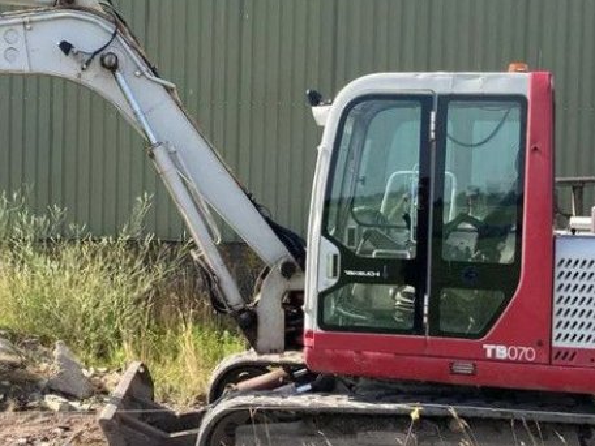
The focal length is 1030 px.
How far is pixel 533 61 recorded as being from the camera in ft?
43.7

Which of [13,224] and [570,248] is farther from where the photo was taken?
[13,224]

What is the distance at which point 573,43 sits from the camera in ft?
43.7

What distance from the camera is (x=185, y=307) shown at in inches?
478

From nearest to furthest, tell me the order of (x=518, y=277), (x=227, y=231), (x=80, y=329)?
(x=518, y=277) < (x=80, y=329) < (x=227, y=231)

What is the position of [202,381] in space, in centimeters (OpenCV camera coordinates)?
(-88, 147, 956)

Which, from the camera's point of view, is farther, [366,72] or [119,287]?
[366,72]

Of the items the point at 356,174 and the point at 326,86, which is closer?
the point at 356,174

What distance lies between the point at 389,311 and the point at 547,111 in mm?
1495

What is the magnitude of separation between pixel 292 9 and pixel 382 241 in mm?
7593

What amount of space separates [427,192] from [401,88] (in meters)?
0.66

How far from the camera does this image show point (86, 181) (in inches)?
520

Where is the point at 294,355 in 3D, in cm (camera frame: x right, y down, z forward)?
(-2, 90, 702)

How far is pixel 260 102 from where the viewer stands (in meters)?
13.3

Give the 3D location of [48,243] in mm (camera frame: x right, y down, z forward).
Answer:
(-3162, 257, 13036)

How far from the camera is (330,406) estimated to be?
623cm

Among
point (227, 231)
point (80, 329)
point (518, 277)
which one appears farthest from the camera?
point (227, 231)

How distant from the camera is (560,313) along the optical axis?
20.3 feet

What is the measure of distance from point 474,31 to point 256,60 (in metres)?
2.79

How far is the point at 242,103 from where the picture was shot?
13274 mm

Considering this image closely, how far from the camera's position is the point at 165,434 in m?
6.71

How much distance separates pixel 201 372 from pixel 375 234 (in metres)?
4.09

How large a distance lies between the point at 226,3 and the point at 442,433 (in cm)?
825
